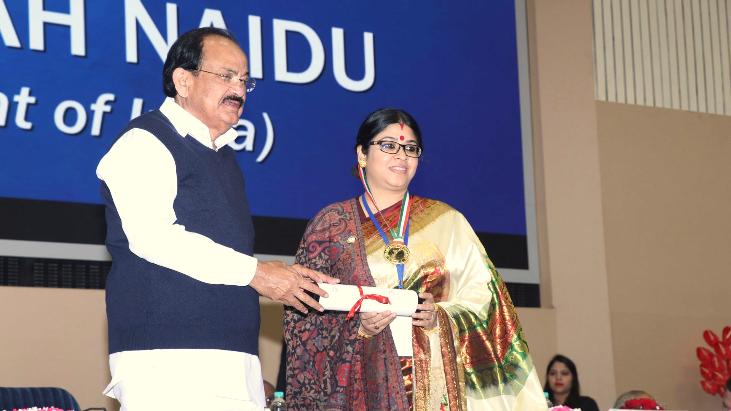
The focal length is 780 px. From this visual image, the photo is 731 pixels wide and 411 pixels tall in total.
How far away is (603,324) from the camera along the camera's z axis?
5945 millimetres

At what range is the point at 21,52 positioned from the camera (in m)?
4.39

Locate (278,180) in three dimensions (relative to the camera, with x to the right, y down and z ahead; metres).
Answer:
(-0.56, -0.16, 5.00)

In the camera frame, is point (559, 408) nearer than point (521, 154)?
Yes

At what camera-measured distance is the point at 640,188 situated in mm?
6266

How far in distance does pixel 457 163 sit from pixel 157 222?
4.13 m

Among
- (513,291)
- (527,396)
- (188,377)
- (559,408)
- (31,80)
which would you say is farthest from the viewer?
(513,291)

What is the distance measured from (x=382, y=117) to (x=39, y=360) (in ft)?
9.15

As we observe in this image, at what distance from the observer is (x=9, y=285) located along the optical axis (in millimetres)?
4289

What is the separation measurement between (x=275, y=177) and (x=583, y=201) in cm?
253

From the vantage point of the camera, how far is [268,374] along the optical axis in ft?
16.2

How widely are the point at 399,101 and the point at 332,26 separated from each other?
70 cm

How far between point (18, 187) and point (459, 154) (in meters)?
2.95

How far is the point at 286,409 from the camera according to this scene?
7.79ft

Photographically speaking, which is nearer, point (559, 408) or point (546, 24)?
point (559, 408)

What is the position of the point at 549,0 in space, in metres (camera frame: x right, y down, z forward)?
(1.48, -1.64, 6.22)

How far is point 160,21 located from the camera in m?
4.79

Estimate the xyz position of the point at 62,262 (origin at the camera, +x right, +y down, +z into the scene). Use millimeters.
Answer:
(-1718, 320, 4398)

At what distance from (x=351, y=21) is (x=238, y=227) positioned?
382 cm

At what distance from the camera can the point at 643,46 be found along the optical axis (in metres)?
6.48

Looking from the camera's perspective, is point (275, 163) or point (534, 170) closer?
point (275, 163)

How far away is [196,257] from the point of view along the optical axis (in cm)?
166

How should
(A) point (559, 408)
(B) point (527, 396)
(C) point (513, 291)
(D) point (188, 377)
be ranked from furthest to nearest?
(C) point (513, 291), (A) point (559, 408), (B) point (527, 396), (D) point (188, 377)
